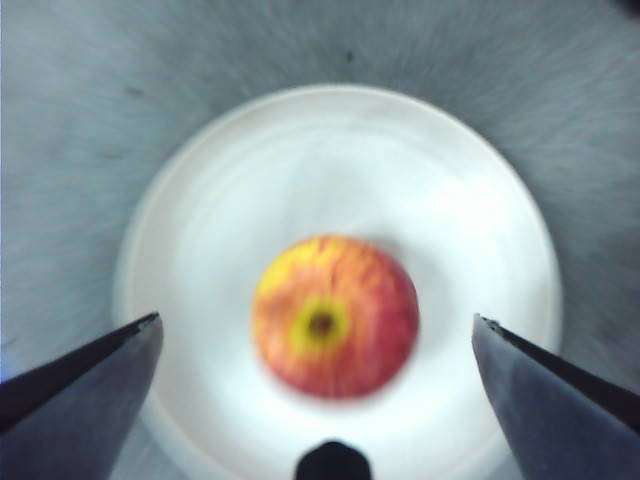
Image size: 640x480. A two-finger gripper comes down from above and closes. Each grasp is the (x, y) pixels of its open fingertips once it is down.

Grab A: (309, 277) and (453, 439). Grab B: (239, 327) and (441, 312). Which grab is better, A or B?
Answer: B

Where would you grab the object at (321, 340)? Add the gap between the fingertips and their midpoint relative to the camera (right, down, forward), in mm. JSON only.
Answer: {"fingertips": [[270, 240], [410, 395]], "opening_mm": 88, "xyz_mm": [4, 33, 192]}

